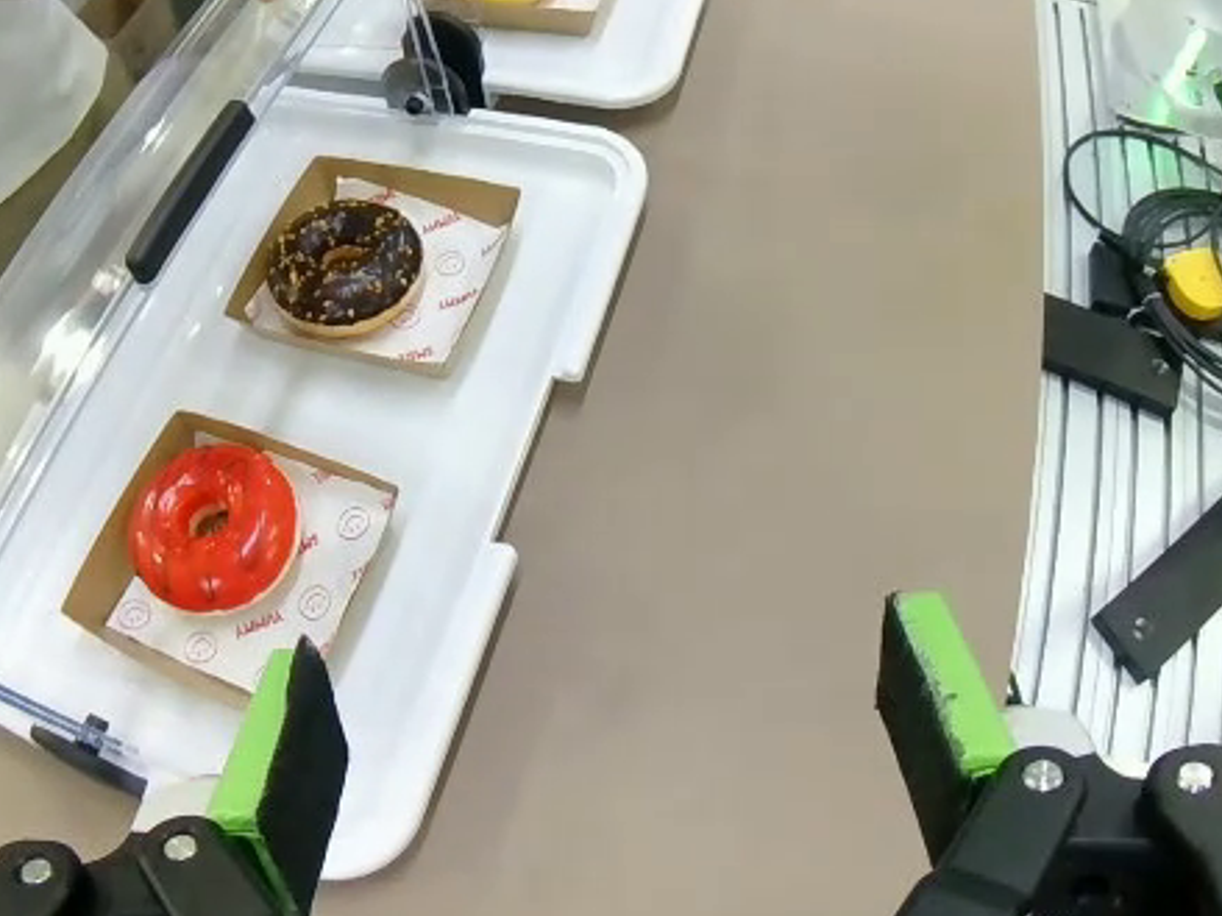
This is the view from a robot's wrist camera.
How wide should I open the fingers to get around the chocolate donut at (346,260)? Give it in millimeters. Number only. 92
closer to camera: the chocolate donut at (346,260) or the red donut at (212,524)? red donut
